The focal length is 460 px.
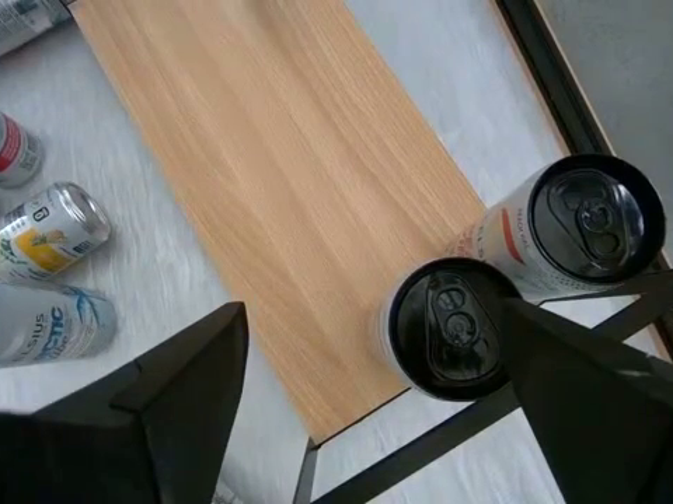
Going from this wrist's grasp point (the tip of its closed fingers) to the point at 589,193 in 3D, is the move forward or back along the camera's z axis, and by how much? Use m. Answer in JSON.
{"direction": "forward", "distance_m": 0.073}

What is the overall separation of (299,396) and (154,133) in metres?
0.228

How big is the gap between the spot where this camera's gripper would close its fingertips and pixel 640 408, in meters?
0.056

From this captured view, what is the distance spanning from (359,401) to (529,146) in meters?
0.259

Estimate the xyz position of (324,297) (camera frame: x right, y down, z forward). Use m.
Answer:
(-0.009, 0.033, 0.329)

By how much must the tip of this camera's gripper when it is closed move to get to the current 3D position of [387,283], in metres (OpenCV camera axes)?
(0.028, 0.004, 0.221)

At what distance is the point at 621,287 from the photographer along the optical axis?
0.654ft

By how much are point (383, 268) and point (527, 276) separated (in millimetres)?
145

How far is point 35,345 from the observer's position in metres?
0.268

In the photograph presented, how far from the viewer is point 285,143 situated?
0.350 m

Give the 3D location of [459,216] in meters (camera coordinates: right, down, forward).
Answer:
(0.091, -0.027, 0.339)

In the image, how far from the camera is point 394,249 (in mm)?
335

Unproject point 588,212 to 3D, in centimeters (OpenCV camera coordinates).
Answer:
(10.0, -1.6, 18.2)

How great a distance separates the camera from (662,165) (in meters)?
1.268

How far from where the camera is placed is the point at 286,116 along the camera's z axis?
354 mm

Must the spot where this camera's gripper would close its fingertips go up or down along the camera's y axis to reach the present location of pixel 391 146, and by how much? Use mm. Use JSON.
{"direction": "up", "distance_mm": 100}

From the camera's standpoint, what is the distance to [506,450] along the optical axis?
13.83 inches

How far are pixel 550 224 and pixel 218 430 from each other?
0.151 metres

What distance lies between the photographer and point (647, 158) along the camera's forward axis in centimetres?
127.3

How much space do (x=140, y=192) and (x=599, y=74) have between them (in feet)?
4.542

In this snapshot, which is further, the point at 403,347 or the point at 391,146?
the point at 391,146

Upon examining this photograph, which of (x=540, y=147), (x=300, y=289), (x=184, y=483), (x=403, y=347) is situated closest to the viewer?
(x=184, y=483)

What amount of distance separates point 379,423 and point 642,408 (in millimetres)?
310

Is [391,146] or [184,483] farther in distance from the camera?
[391,146]

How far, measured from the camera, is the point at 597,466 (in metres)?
0.075

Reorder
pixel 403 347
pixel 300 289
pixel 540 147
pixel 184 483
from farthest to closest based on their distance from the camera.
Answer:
1. pixel 540 147
2. pixel 300 289
3. pixel 403 347
4. pixel 184 483

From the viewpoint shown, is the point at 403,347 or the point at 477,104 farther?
the point at 477,104
